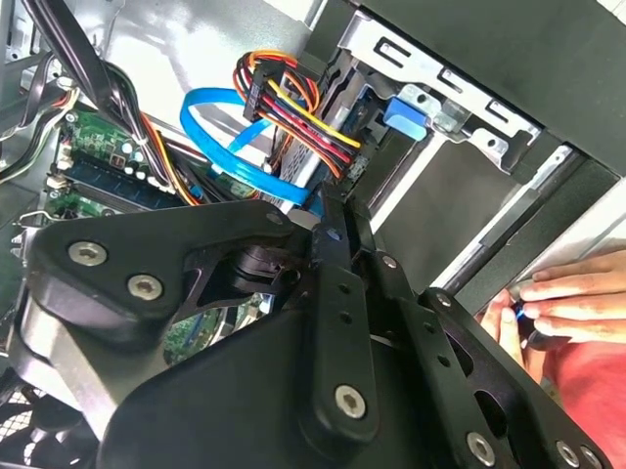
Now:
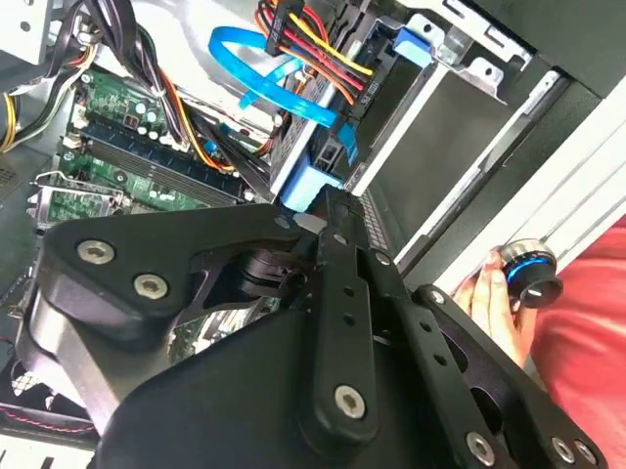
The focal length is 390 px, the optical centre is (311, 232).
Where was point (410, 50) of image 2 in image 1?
[402, 124]
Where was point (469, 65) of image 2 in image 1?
[471, 135]
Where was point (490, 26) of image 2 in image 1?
[492, 101]
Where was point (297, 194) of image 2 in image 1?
hidden
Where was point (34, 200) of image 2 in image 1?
[18, 240]
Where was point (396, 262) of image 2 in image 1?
hidden
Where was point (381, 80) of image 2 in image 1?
[370, 153]
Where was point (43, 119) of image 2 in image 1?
[28, 157]
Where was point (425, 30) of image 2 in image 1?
[419, 101]
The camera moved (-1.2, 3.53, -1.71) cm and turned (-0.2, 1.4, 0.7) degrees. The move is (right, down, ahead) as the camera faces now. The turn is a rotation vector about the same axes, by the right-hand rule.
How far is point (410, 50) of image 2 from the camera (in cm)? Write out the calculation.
Match in image 1: (402, 124)
Lens distortion: small
With the camera's turn undone = (402, 124) rotated by (0.2, -1.4, -0.7) degrees = (391, 122)
Shift in y = 122 − 50 = 72 px
Pixels from centre = 122 − 232 = -110 px
Depth = (focal length × move down − pixels from centre × move ahead) / shift = (390 × 3.53 − (-110) × (-1.71)) / 72 = (1376.7 − 188.1) / 72 = 1188.6 / 72 = 16.5 cm
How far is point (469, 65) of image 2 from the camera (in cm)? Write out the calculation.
Match in image 1: (471, 135)
Lens distortion: small
With the camera's turn undone = (471, 135) rotated by (0.2, -1.4, -0.7) degrees = (459, 133)
Shift in y = 133 − 65 = 68 px
Pixels from centre = 133 − 232 = -99 px
Depth = (focal length × move down − pixels from centre × move ahead) / shift = (390 × 3.53 − (-99) × (-1.71)) / 68 = (1376.7 − 169.29) / 68 = 1207.41 / 68 = 17.8 cm
